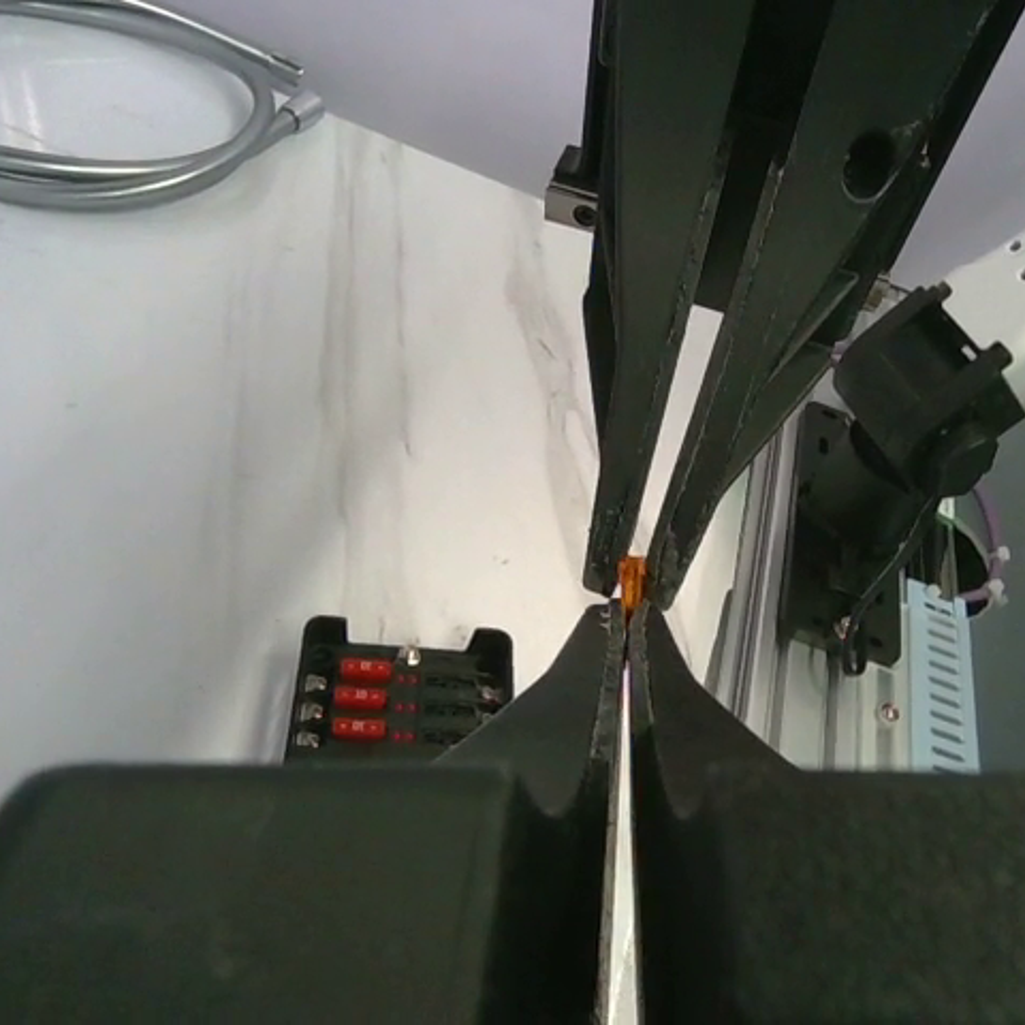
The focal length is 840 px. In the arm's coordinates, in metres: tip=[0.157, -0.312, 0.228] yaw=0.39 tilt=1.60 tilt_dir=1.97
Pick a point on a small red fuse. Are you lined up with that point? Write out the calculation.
Small red fuse: at (342, 727)
Going straight down, the gripper lands at: (423, 937)
Error right in the picture ≈ -0.045 m
Error up in the picture ≈ 0.063 m
Picture right, in the arm's axes = (cos(yaw), sin(yaw)) = (cos(0.39), sin(0.39)) = (0.925, 0.380)
Picture up, in the arm's axes = (-sin(yaw), cos(yaw)) = (-0.380, 0.925)
Move = error right × picture right + error up × picture up = -0.045 × (0.925, 0.380) + 0.063 × (-0.380, 0.925) = (-0.066, 0.041) m
Target = tip + move = (0.157, -0.312) + (-0.066, 0.041) = (0.091, -0.271) m
Length of the move = √((-0.066)² + 0.041²) = 0.078 m
Lined up (within 0.02 m)? 0.078 ≥ 0.02, so no
